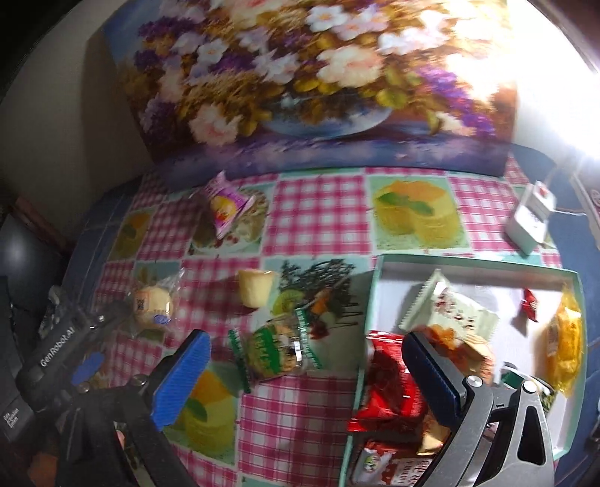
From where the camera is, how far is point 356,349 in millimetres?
194

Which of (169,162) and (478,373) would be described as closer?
(478,373)

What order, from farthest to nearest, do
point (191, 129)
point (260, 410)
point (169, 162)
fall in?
point (169, 162), point (191, 129), point (260, 410)

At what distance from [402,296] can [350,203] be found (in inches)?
5.10

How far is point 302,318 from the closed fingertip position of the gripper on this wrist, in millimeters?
84

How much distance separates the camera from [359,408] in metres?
0.14

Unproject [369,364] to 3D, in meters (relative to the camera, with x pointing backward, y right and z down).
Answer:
(-0.157, 0.049, 0.076)

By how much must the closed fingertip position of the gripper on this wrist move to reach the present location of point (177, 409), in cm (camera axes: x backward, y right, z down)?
(6.3, -5.0, 2.0)

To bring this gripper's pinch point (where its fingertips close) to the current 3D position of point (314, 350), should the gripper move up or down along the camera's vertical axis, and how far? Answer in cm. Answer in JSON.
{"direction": "down", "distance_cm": 4.3}

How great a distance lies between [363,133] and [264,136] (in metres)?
0.13

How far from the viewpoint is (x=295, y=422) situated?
0.17 metres

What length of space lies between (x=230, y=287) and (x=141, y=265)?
0.607 feet

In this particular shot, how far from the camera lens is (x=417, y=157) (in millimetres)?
267

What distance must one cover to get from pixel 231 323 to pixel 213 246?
109mm

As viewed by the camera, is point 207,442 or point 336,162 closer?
point 207,442

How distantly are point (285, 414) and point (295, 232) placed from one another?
0.640 feet

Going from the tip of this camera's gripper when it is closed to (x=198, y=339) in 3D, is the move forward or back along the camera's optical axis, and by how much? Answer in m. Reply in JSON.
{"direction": "back", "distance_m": 0.036}

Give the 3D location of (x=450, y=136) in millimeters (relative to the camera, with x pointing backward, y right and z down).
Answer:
(-229, 198, -171)

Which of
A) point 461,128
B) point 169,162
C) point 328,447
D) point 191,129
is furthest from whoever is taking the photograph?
point 169,162

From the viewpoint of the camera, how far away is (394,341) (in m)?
0.16

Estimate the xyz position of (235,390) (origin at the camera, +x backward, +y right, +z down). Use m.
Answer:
(-0.193, -0.067, 0.124)

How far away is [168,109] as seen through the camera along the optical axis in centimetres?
25.0

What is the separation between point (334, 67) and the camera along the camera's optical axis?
0.649 feet

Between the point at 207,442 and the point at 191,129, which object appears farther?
the point at 191,129

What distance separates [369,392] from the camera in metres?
0.15

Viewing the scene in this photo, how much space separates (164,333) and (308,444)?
20.7 centimetres

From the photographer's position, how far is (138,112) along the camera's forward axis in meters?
0.24
